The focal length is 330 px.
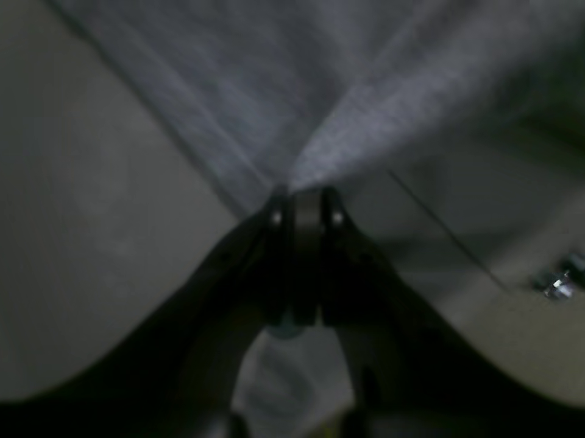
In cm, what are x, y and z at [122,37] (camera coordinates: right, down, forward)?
(-9.9, -10.6, 19.5)

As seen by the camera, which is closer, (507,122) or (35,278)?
(507,122)

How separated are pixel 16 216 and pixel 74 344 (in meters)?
0.11

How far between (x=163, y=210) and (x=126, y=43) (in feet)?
0.33

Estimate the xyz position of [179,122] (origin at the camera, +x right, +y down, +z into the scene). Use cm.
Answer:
(-6.1, -5.2, 18.0)

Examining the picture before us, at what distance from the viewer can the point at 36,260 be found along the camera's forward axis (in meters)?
0.24

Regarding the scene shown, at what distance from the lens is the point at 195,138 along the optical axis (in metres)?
0.17

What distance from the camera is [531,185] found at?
11.7cm

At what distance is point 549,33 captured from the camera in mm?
104

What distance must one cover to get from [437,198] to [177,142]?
134mm

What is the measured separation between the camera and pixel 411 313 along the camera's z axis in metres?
0.06

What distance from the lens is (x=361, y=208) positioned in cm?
14.0

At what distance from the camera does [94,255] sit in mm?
215

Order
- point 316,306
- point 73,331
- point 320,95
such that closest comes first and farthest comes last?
point 316,306
point 320,95
point 73,331

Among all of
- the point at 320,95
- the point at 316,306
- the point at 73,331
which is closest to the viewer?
the point at 316,306

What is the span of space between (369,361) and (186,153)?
0.15 m

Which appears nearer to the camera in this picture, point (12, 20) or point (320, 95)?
point (320, 95)

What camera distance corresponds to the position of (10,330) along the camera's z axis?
26.2 centimetres

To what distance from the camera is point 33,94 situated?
0.767 ft

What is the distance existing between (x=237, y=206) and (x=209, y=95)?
0.06 meters

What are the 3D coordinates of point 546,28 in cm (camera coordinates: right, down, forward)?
(8.3, -6.2, 10.5)

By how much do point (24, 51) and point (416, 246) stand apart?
0.946 ft

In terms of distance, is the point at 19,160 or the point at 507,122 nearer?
the point at 507,122
